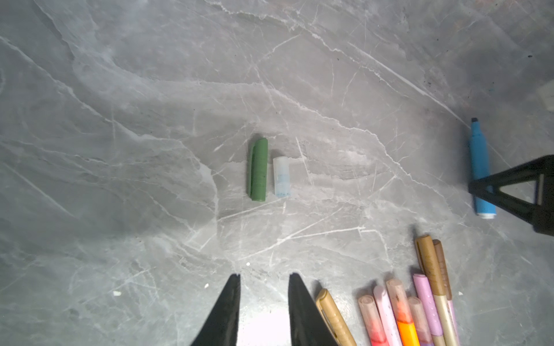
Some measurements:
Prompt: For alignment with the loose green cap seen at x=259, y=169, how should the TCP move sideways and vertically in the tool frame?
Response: Left by 0.004 metres / up by 0.009 metres

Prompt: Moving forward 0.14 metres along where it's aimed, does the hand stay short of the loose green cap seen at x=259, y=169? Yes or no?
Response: No

